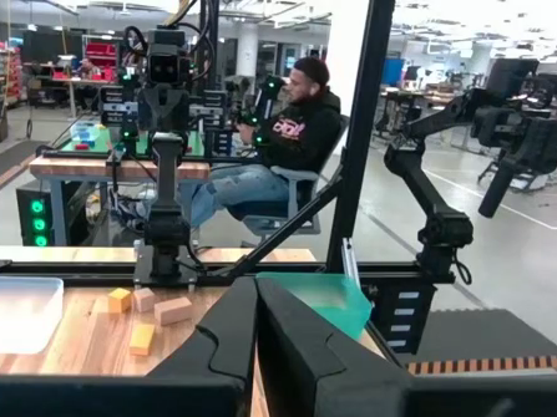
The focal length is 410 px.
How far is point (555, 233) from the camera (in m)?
3.817
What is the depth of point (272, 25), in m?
4.520
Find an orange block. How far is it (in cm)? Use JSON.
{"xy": [142, 335], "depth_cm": 66.4}
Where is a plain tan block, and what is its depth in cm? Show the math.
Pixel: (173, 310)
Edge pixels: (154, 315), (191, 307)
Apparent span = √((191 - 154)² + (315 - 307)²) = 38 px
Real span ≈ 6.6 cm
Depth = focal length · real span / apparent span = 410 · 6.6 / 38 = 71.2 cm
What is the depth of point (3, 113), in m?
5.409
